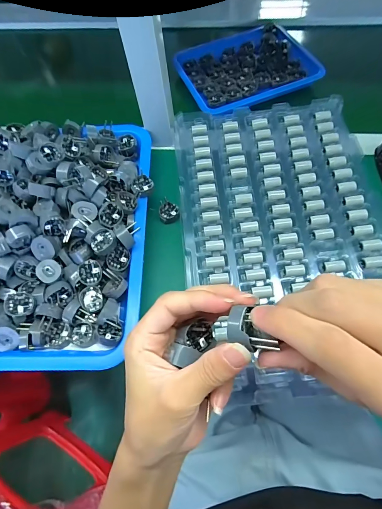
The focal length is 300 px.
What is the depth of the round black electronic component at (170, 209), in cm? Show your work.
Endpoints: (165, 197), (165, 224)
Real size ≈ 3.5 cm
Apparent size = 224 - 197 = 27 px
Distance = focal length × real size / apparent size = 300 × 3.5 / 27 = 38.9 cm
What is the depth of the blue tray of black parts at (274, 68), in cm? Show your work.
Endpoints: (186, 87), (308, 50)
Real size ≈ 21.6 cm
Apparent size = √((308 - 186)² + (87 - 50)²) = 127 px
Distance = focal length × real size / apparent size = 300 × 21.6 / 127 = 51.0 cm
